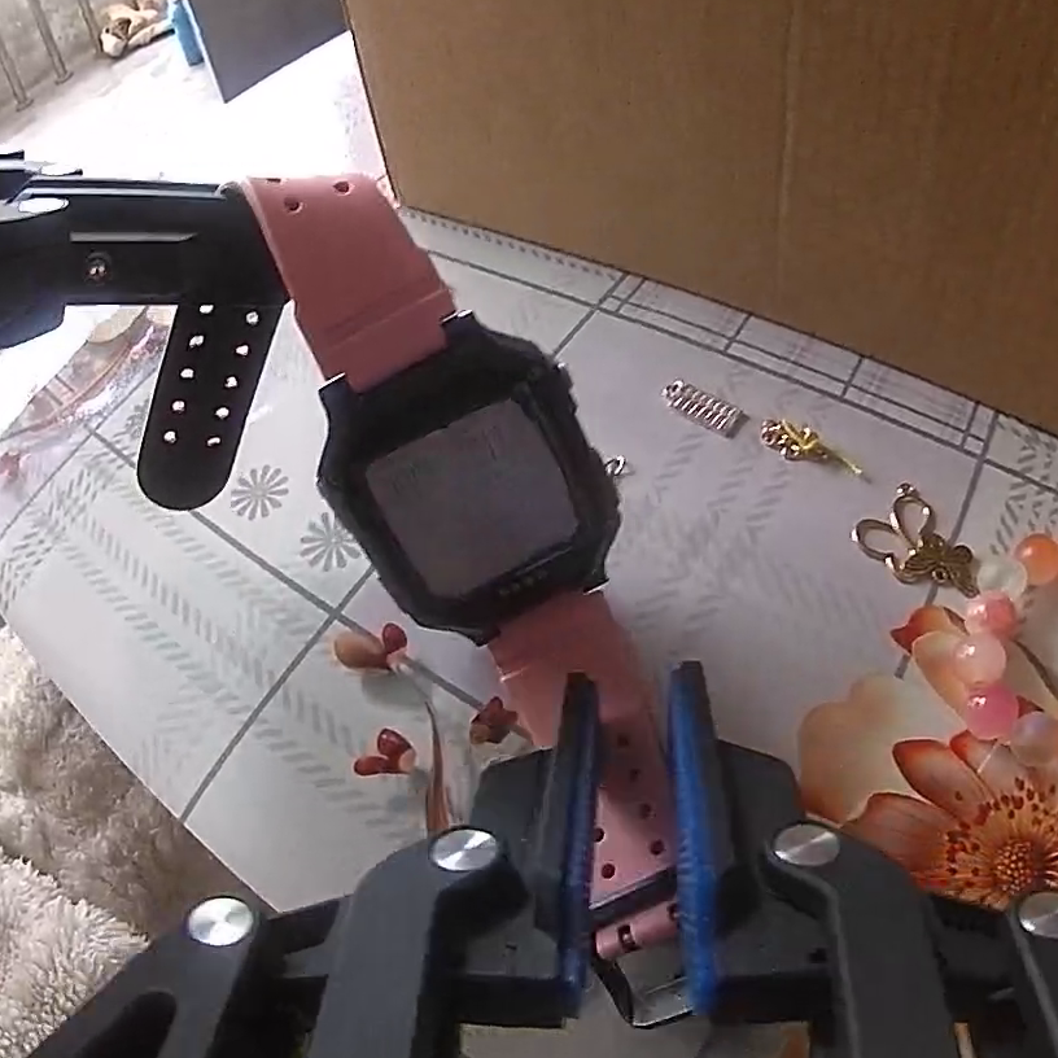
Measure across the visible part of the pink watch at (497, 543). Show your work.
True size ≈ 4.2 cm
Edges: (389, 589), (615, 494)
Size in the image = √((615 - 389)² + (589 - 494)²) = 245 px
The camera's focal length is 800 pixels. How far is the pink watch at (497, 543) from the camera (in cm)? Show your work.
Depth = focal length · true size / size in the image = 800 · 4.2 / 245 = 13.7 cm
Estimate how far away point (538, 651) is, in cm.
13.3
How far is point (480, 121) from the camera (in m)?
0.215
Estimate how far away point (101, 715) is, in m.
0.154
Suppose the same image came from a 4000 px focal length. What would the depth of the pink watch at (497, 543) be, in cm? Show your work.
Depth = focal length · true size / size in the image = 4000 · 4.2 / 245 = 68.6 cm
